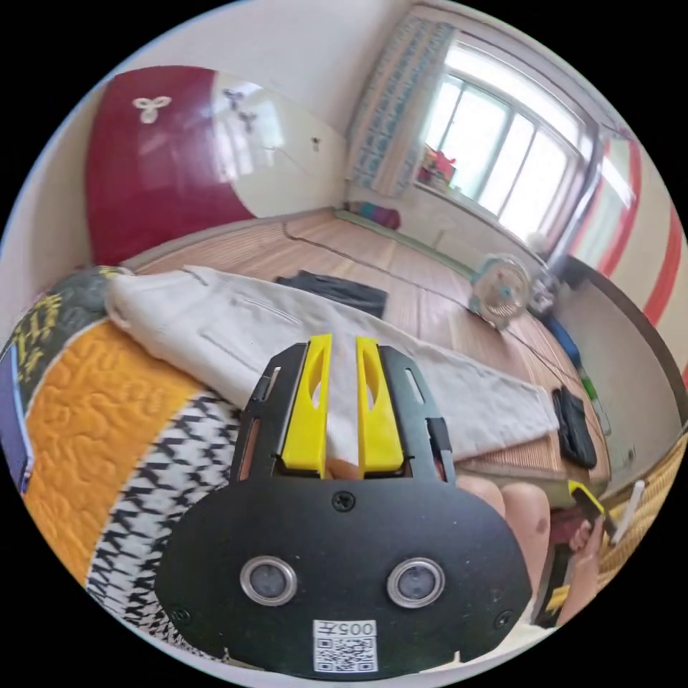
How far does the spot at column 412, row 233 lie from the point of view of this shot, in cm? about 169.0cm
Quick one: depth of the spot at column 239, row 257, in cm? about 60.7cm
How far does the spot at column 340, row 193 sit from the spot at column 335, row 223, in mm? about 494mm
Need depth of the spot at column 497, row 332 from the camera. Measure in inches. about 33.2in
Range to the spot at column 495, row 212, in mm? about 1446mm
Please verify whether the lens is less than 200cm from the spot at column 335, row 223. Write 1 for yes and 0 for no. 1
